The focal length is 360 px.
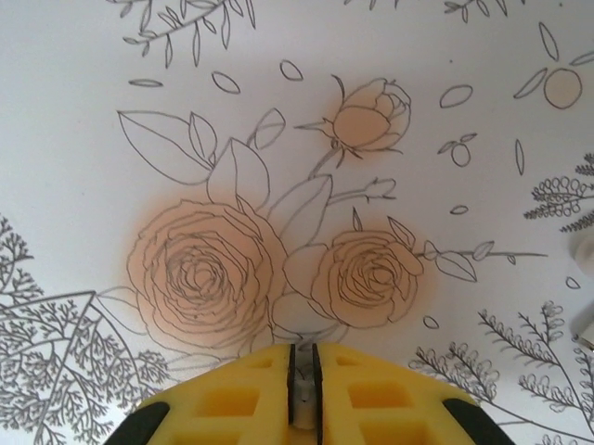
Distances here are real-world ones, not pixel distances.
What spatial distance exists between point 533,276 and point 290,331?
2.52 inches

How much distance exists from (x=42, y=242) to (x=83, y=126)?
31mm

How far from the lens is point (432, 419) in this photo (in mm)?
57

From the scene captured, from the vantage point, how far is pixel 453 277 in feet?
0.30

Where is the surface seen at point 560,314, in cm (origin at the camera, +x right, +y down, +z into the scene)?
(6.8, 2.4, 9.4)

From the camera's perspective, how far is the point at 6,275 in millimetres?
92

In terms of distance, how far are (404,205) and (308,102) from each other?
0.112 ft

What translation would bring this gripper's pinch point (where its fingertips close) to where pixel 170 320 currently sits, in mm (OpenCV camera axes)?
(-35, -10, 0)

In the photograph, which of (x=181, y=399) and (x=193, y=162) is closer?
(x=181, y=399)

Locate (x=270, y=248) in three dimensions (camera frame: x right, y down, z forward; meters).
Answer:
(-0.007, 0.007, 0.091)

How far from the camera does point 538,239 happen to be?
91mm

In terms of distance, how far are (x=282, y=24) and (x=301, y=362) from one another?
0.08 meters

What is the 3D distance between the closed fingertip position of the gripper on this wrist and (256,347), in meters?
0.01

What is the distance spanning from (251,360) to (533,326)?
0.241 feet

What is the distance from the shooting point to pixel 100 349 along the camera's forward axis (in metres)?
0.10

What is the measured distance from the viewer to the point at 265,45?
0.277ft

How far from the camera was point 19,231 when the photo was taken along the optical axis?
90mm

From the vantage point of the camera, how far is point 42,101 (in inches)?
3.38

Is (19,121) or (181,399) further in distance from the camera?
(19,121)

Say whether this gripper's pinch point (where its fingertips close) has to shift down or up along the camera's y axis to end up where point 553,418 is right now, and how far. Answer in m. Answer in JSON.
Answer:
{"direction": "down", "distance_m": 0.018}

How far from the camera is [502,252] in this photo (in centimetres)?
9.1

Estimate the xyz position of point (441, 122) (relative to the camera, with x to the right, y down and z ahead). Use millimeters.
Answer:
(34, -24, 87)

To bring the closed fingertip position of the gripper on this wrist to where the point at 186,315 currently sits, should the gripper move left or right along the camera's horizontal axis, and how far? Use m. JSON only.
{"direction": "left", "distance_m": 0.031}

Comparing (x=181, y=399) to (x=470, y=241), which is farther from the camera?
(x=470, y=241)

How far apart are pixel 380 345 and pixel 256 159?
2.26 inches
